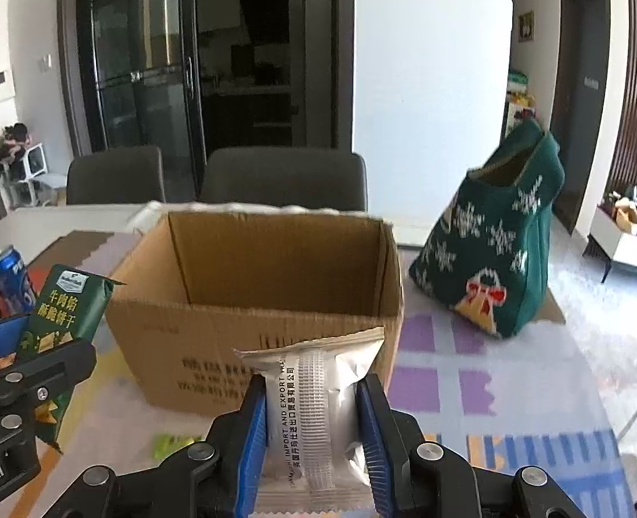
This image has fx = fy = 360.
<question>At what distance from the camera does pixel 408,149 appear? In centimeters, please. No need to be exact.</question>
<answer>134 centimeters.</answer>
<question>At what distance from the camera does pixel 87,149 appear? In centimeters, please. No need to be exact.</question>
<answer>167 centimeters.</answer>
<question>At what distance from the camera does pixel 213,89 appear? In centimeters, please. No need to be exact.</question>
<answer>310 centimeters.</answer>
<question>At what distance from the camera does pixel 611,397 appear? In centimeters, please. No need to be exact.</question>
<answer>105 centimeters.</answer>
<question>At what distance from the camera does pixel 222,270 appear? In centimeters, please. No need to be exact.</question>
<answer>39 centimeters.</answer>
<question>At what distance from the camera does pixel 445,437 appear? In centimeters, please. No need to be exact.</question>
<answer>29 centimeters.</answer>
